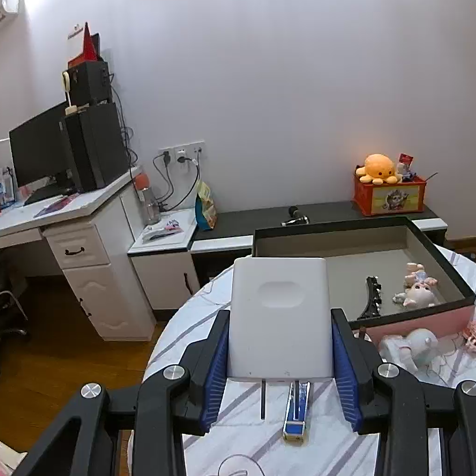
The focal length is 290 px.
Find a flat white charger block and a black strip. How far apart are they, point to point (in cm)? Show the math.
Flat white charger block: pixel (280, 319), depth ~ 10.4 cm
Black strip: pixel (373, 296), depth ~ 37.4 cm
Offset across the image ~ 13.8 cm
Depth offset = 37.4 - 10.4 = 27.0 cm
Straight-line distance = sqrt(offset across the image**2 + depth offset**2) = sqrt(13.8**2 + 27.0**2) = 30.3 cm
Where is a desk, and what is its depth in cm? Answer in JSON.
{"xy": [66, 217], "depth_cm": 87.8}
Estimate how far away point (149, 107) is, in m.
1.197
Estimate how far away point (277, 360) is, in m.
0.096
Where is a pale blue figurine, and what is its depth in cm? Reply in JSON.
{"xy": [414, 347], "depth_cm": 26.4}
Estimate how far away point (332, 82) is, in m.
1.189
